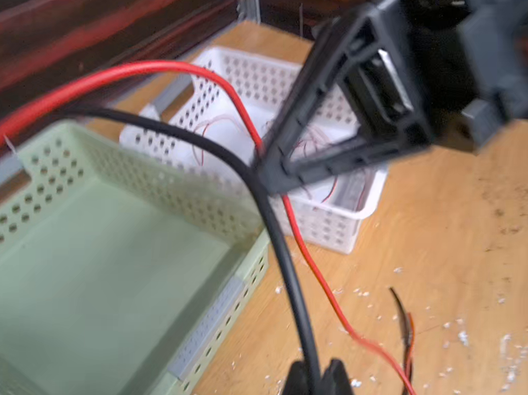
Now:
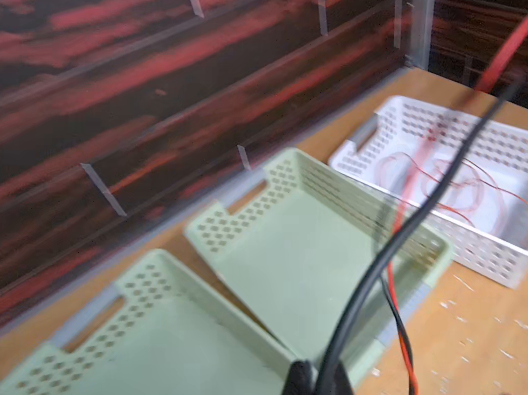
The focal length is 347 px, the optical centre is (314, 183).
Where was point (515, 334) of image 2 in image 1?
[352, 304]
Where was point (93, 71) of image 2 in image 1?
out of view
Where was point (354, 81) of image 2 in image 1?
[170, 35]
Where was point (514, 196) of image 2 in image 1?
hidden
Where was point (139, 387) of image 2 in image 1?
out of view
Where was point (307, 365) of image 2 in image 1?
on the gripper
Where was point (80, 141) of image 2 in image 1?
out of view
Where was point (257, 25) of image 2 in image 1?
out of view
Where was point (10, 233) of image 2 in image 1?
out of view
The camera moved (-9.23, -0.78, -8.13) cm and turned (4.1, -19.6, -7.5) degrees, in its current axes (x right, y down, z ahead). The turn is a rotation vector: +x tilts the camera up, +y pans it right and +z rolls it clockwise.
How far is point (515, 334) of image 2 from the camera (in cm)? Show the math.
Same point in image 1: (352, 304)
Lens distortion: small, but non-square pixels can throw off triangulation
Depth by eye: about 40.4 cm
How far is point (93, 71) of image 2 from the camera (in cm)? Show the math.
Same point in image 1: out of view, so can't triangulate
Depth by eye: about 44.2 cm
